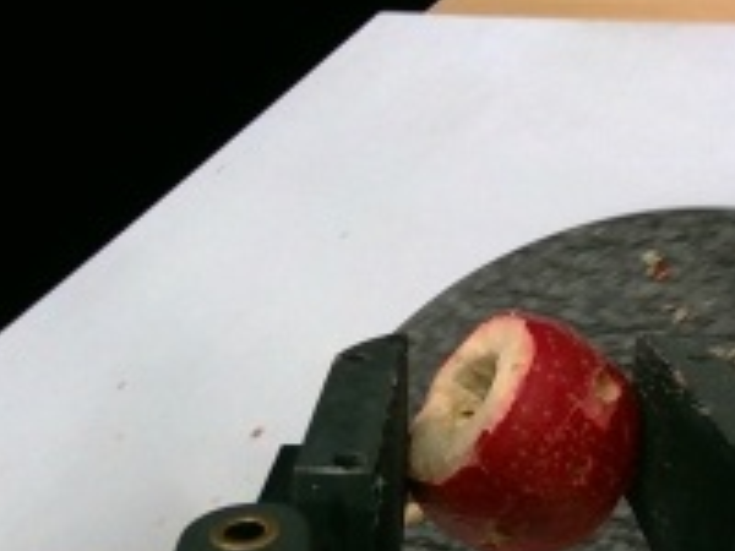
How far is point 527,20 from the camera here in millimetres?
482

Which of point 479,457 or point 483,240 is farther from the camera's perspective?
point 483,240

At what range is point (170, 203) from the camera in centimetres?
54.5

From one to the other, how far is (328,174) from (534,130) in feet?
0.415

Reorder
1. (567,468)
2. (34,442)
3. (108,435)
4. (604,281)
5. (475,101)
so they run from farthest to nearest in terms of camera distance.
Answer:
(475,101)
(34,442)
(108,435)
(604,281)
(567,468)

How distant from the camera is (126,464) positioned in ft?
1.185

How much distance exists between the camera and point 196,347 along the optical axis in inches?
15.83

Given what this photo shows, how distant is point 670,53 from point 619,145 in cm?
6.9

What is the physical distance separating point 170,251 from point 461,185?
192 millimetres

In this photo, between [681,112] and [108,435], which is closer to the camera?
[681,112]

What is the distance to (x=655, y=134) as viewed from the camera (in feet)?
1.132

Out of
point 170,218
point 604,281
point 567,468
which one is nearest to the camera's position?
point 567,468

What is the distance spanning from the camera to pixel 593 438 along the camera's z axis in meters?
0.085

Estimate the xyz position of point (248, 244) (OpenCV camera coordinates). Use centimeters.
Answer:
(-6.4, -1.7, 45.2)

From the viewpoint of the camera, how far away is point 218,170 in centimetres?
54.4

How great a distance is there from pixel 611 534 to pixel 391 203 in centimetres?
23.2

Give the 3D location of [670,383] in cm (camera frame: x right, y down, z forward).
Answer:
(3.3, 1.2, 8.3)

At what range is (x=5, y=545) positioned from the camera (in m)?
0.362

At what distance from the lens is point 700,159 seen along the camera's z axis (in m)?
0.318

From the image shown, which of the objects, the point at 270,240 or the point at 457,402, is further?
the point at 270,240

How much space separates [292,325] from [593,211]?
0.146 meters

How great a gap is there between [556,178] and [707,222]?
10.4cm

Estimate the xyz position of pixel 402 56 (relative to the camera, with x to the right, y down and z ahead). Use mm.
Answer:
(25, -143, 534)
